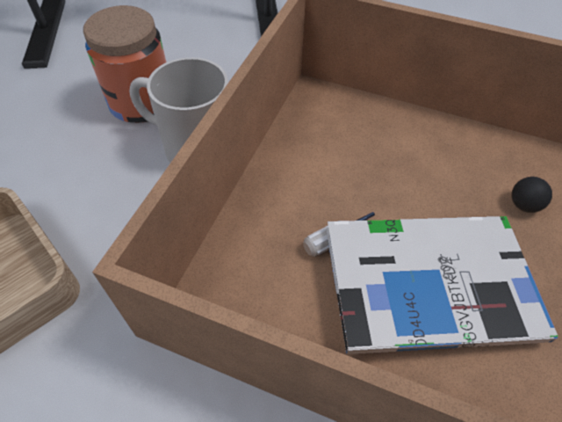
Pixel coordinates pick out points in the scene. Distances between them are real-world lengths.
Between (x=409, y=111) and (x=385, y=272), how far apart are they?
252 mm

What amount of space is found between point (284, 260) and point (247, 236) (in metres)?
0.05

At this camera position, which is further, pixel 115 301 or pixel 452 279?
pixel 452 279

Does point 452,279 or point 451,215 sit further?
point 451,215

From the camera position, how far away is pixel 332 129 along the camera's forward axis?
21.84 inches

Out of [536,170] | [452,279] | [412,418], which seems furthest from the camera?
[536,170]

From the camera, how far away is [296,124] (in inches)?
22.02

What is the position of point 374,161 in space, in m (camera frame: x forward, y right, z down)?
(0.526, 0.107, -0.057)

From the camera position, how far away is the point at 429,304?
0.40 meters

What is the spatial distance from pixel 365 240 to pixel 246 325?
176 mm

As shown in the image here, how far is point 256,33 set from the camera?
67.0 cm

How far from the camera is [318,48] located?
57.3 centimetres

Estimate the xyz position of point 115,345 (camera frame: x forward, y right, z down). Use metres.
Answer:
(0.403, -0.144, 0.117)

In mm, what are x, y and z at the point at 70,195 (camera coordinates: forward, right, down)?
(497, -226, -17)

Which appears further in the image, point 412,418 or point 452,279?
point 452,279

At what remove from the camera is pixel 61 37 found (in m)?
0.66

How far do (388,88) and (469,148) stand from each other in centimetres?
12.3

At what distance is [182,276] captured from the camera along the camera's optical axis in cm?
43.8

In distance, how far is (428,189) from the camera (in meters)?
0.50

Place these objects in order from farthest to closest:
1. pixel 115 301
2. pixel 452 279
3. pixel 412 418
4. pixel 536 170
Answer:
pixel 536 170 → pixel 452 279 → pixel 115 301 → pixel 412 418

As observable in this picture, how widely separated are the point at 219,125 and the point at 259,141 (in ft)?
0.42

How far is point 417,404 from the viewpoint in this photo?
0.877 feet

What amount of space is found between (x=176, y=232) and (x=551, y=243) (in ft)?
1.21
